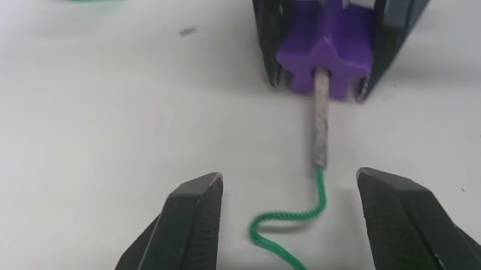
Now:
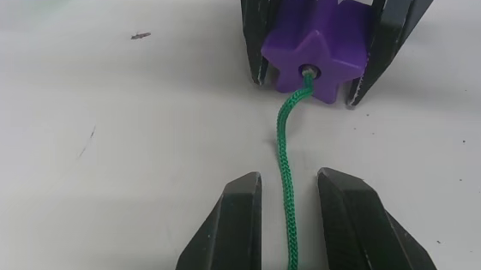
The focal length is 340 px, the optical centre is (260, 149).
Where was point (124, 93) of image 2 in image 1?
[182, 83]
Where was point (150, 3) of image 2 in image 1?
[191, 0]
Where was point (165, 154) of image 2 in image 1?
[224, 132]
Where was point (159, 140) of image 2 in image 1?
[217, 120]
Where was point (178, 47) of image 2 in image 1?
[222, 38]
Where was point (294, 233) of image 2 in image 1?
moved
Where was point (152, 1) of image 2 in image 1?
out of view
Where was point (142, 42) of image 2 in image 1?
[190, 36]
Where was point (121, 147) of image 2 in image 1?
[187, 128]
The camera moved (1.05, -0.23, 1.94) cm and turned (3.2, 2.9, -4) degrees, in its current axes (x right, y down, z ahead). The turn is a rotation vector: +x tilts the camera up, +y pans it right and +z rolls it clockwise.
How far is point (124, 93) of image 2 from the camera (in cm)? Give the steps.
In image 1: (182, 83)
Lens distortion: small
Without the rotation = (182, 83) rotated by (-3.2, -2.9, 4) degrees = (169, 96)
Disparity in x = 169 - 124 = 45 px
Pixels from centre = 169 - 260 = -91 px
Depth = (focal length * move right - pixels from centre * move ahead) / disparity = (340 * 1.05 - (-91) * 1.94) / 45 = (357 - (-176.54)) / 45 = 533.54 / 45 = 11.9 cm
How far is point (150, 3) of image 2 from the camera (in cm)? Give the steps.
In image 1: (191, 0)
Lens distortion: small
Without the rotation = (191, 0) rotated by (-3.2, -2.9, 4) degrees = (185, 16)
Disparity in x = 185 - 150 = 35 px
Pixels from centre = 185 - 260 = -75 px
Depth = (focal length * move right - pixels from centre * move ahead) / disparity = (340 * 1.05 - (-75) * 1.94) / 35 = (357 - (-145.5)) / 35 = 502.5 / 35 = 14.4 cm
